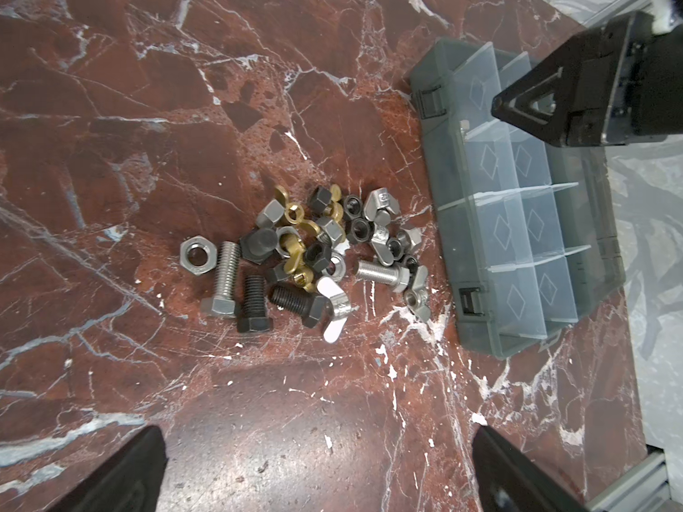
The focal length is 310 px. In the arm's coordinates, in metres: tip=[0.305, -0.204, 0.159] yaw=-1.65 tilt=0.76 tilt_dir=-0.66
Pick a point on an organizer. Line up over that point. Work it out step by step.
Organizer: at (444, 237)
Where the gripper would land: (227, 372)
Error right in the picture ≈ 0.219 m
Error up in the picture ≈ 0.118 m
Picture right, in the arm's axes = (cos(yaw), sin(yaw)) = (cos(-1.65), sin(-1.65)) = (-0.079, -0.997)
Picture up, in the arm's axes = (-sin(yaw), cos(yaw)) = (0.997, -0.079)
Move = error right · picture right + error up · picture up = 0.219 · (-0.079, -0.997) + 0.118 · (0.997, -0.079) = (0.100, -0.228) m
Target = tip + move = (0.305, -0.204) + (0.100, -0.228) = (0.405, -0.432) m
Length of the move = √(0.100² + (-0.228)²) = 0.249 m
Lined up before the move (within 0.02 m)? 0.249 ≥ 0.02, so no
